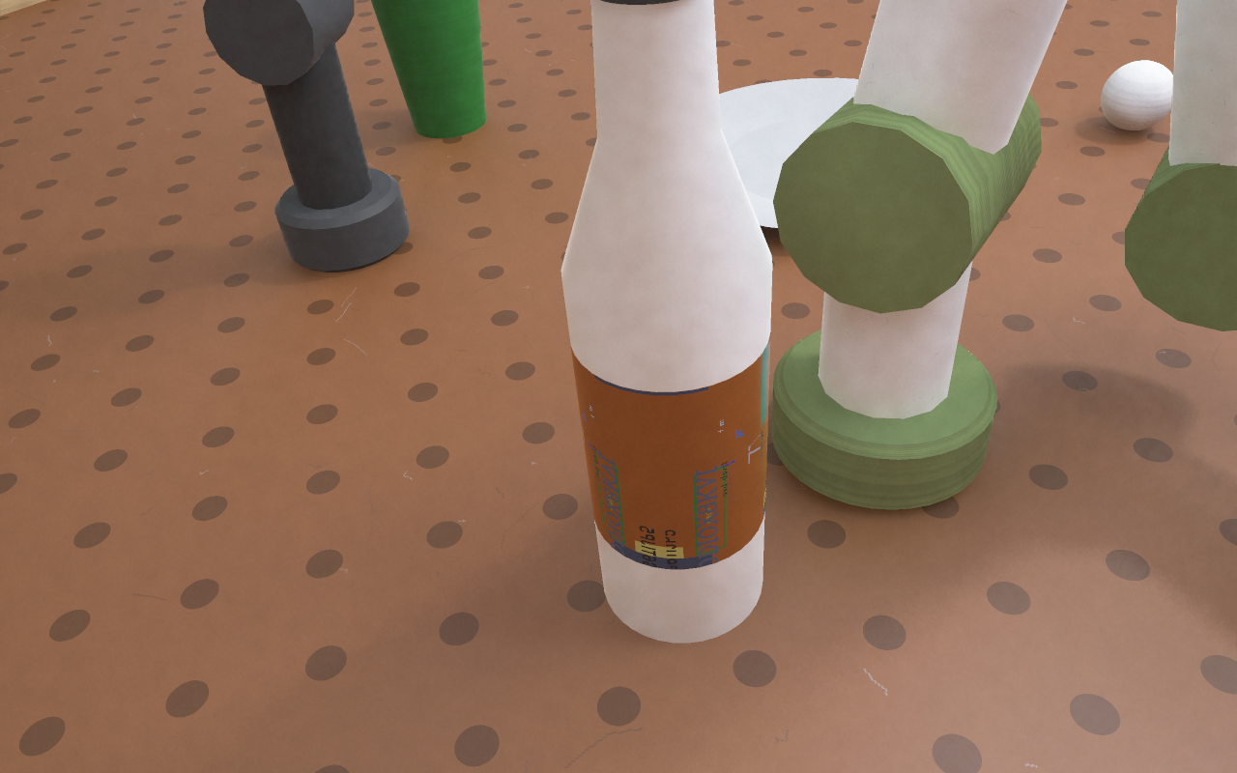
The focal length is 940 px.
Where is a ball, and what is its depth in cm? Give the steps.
Position in the image: (1137, 95)
Endpoints: (1136, 61), (1136, 129)
Span in pixels = 129 - 61 = 68 px
Actual span ≈ 4.2 cm
Depth = focal length · actual span / span in pixels = 940 · 4.2 / 68 = 58.1 cm
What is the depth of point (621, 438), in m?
0.275
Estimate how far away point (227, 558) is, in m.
0.378
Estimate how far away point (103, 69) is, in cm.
86.2
